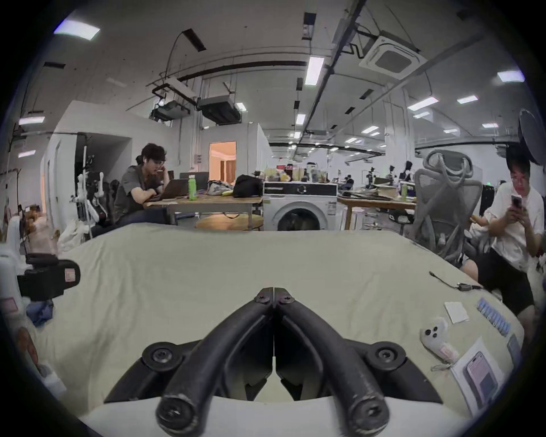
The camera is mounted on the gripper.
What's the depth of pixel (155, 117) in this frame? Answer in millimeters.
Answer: 3899 mm
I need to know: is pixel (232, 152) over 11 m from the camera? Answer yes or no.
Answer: No
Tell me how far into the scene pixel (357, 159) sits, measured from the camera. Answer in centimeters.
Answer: 685.2 cm
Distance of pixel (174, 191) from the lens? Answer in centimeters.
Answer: 113.0 cm
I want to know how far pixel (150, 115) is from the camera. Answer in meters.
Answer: 3.745 m
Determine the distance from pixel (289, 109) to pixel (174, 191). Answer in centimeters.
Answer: 784.7 cm
